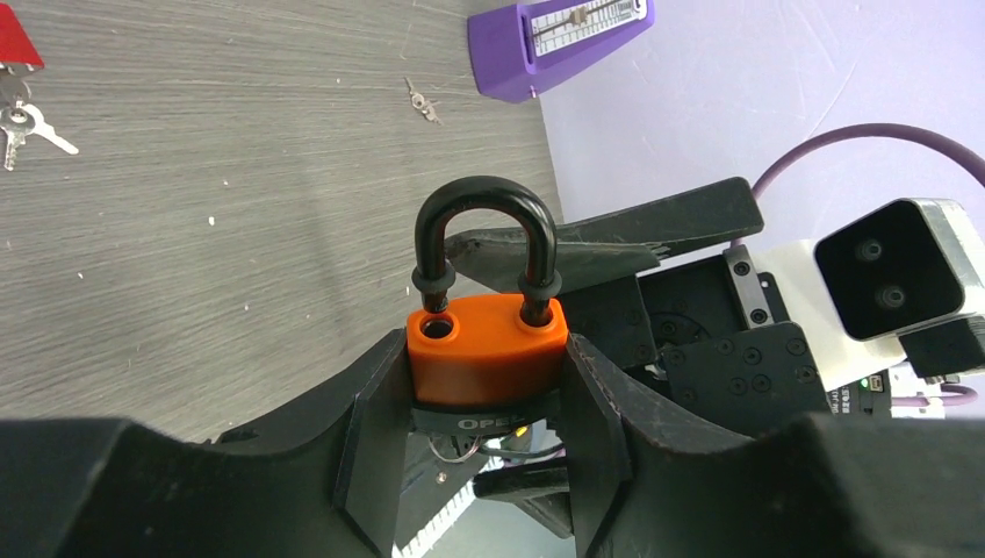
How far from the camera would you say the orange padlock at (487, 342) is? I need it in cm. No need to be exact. 13 cm
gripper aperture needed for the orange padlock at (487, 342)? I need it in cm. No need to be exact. 3 cm
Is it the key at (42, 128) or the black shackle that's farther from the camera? the key
